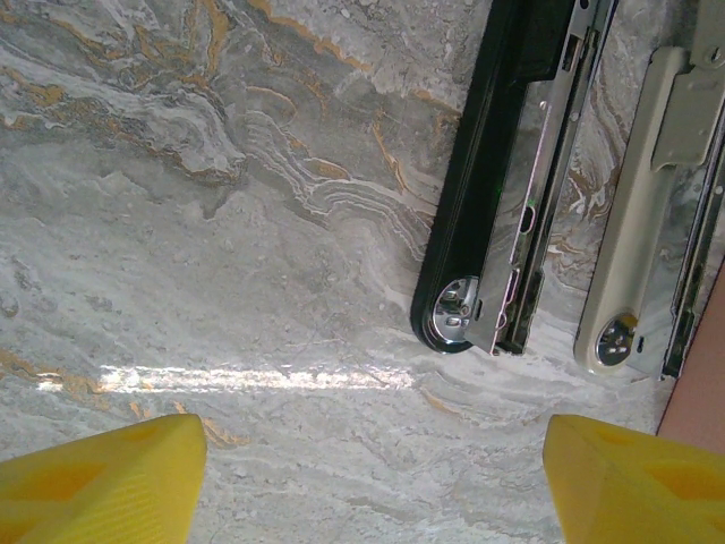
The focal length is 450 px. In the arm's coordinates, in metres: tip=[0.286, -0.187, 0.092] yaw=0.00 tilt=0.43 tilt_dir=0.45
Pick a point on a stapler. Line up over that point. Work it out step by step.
Stapler: pixel (482, 277)
Where the gripper would land: (292, 316)
Offset right in the image ≈ 0.066 m
Offset up in the image ≈ 0.014 m
Image right, in the arm's axes = (cos(yaw), sin(yaw)) = (cos(0.00), sin(0.00)) = (1.000, 0.000)
Image up, in the arm's axes = (-sin(yaw), cos(yaw)) = (0.000, 1.000)
Move = offset right · image right + offset up · image up = 0.066 · (1.000, 0.000) + 0.014 · (0.000, 1.000) = (0.066, 0.014) m
Goal = tip + move = (0.286, -0.187) + (0.066, 0.014) = (0.352, -0.173) m
Distance to move = √(0.066² + 0.014²) = 0.067 m
Lined up already (within 0.02 m)? 0.067 ≥ 0.02, so no
